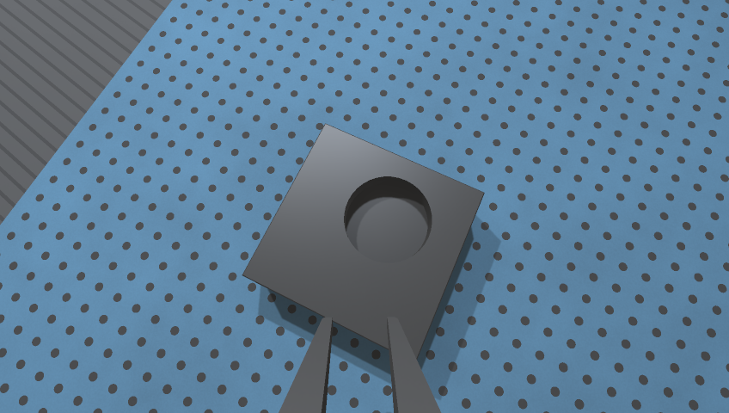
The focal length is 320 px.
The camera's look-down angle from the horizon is 77 degrees.
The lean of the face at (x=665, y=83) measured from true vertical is 90 degrees.
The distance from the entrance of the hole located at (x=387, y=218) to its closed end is 1.0 cm.
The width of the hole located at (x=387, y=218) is 3.8 cm.
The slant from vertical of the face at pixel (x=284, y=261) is 90 degrees.
